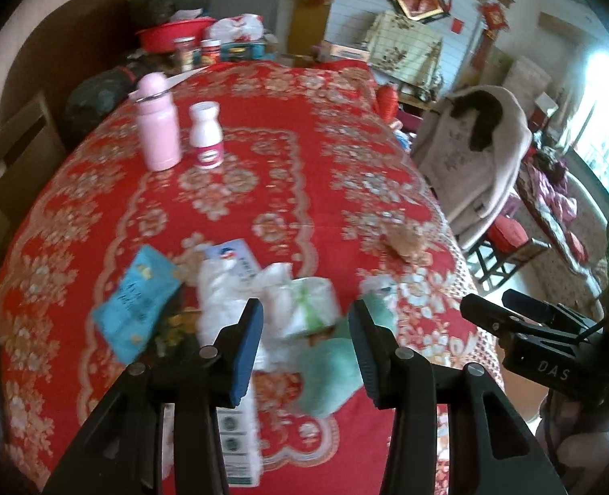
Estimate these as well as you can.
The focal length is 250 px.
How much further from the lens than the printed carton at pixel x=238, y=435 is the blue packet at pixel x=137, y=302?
2.8 inches
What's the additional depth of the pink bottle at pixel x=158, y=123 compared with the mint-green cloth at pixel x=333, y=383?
4.8 inches
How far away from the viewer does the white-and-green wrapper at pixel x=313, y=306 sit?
9.2 inches
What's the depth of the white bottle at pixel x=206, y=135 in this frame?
13.1 inches
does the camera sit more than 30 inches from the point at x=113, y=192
No
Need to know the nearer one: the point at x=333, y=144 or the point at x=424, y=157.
The point at x=333, y=144
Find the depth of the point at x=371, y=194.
16.0 inches
